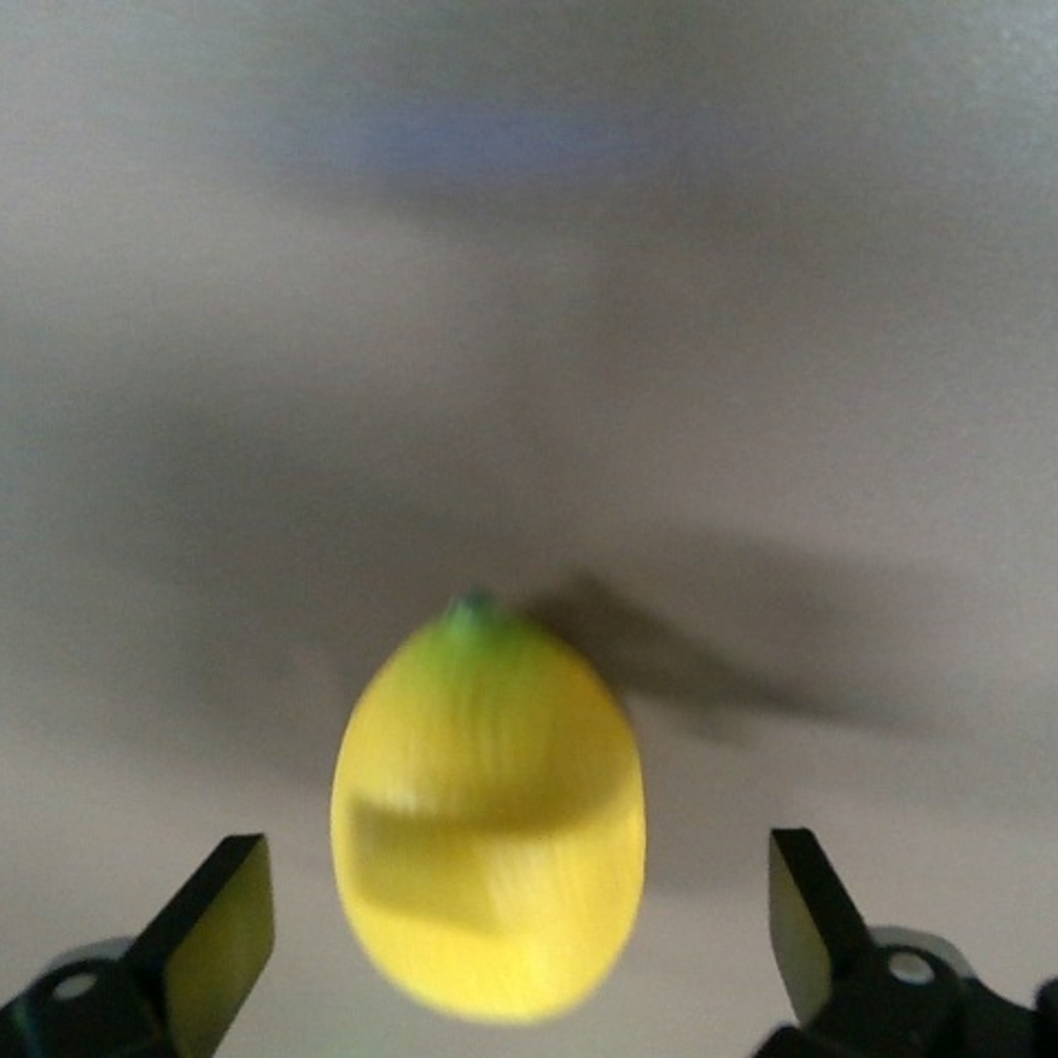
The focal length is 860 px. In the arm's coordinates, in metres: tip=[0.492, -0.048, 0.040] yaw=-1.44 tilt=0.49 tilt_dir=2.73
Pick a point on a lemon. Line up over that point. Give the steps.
Lemon: at (488, 781)
Spot straight below the gripper: (522, 843)
Offset right in the image ≈ -0.002 m
Offset up in the image ≈ 0.026 m
Image right, in the arm's axes = (cos(yaw), sin(yaw)) = (cos(-1.44), sin(-1.44)) = (0.130, -0.991)
Image up, in the arm's axes = (-sin(yaw), cos(yaw)) = (0.991, 0.130)
Move = offset right × image right + offset up × image up = -0.002 × (0.130, -0.991) + 0.026 × (0.991, 0.130) = (0.026, 0.005) m
New position = tip + move = (0.492, -0.048) + (0.026, 0.005) = (0.518, -0.043) m
Length of the move = √(0.026² + 0.005²) = 0.026 m
Already lined up (within 0.02 m)? 0.026 ≥ 0.02, so no
